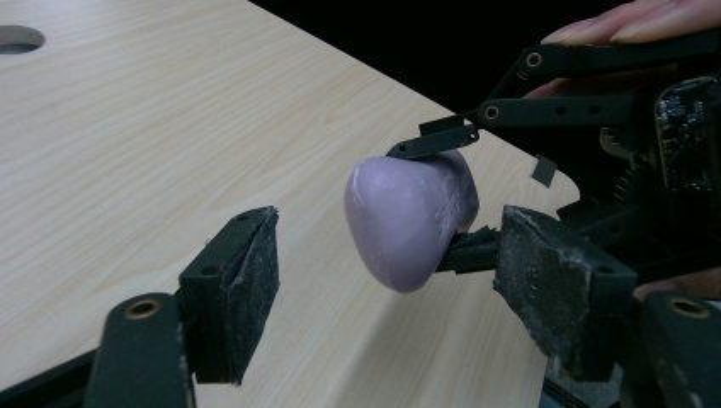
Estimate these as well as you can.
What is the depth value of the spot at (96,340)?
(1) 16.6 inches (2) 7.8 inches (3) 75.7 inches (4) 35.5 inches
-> (2)
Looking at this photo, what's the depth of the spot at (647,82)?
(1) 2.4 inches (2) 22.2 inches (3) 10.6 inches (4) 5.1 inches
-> (4)
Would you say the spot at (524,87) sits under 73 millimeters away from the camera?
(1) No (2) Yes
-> (1)
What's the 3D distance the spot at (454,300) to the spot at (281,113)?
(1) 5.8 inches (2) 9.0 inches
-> (2)
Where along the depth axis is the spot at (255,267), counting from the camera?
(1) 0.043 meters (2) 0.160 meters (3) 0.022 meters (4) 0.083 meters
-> (4)
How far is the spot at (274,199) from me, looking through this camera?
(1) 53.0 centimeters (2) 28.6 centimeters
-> (2)
